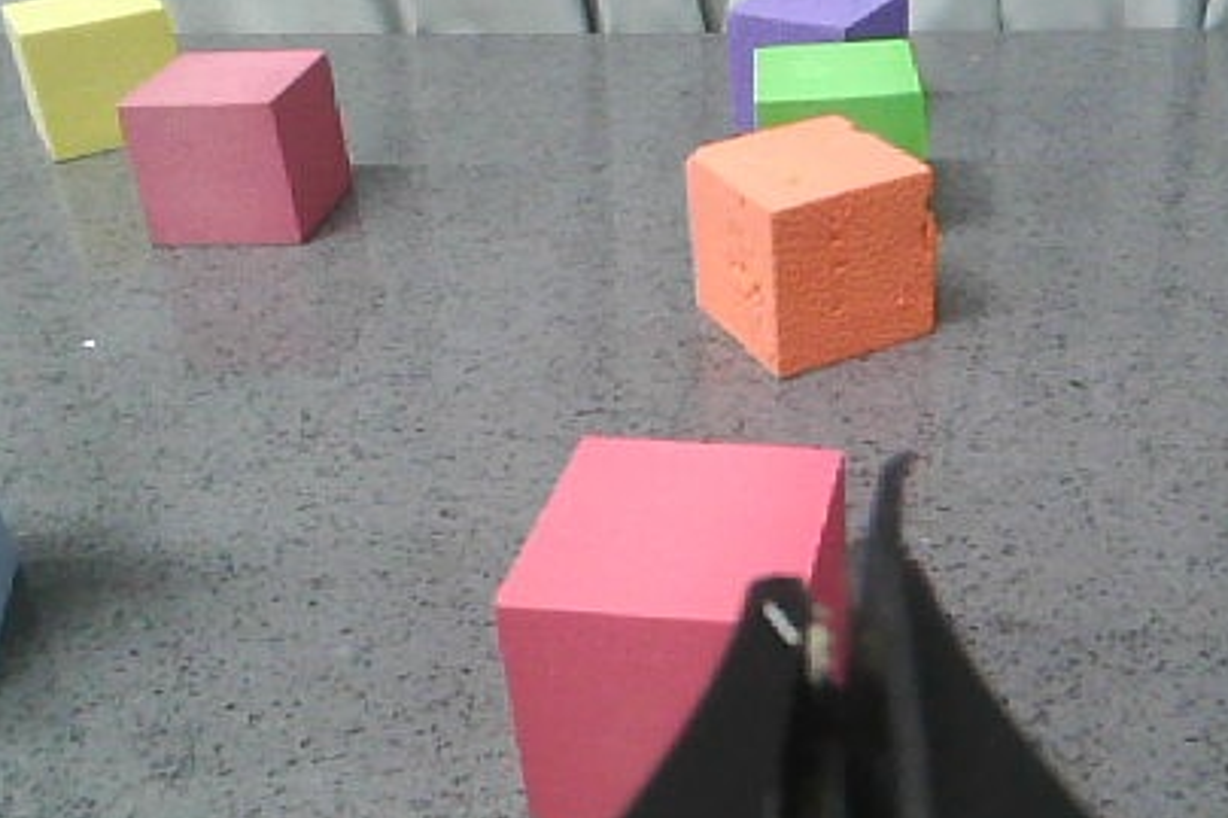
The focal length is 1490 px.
required jaw opening for the red cube at (x=235, y=141) = 8.3 cm.
sensor-to-purple cube at (x=803, y=7) distance = 64.4 cm.
the red cube at (x=235, y=141) observed depth = 57.1 cm.
